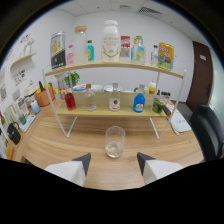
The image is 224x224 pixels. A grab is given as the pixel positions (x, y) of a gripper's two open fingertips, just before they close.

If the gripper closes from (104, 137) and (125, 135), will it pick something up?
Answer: Yes

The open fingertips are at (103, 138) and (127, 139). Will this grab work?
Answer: Yes

